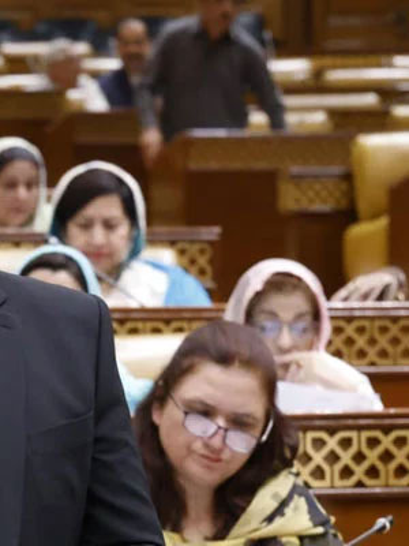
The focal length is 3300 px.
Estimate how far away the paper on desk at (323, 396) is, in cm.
647.9
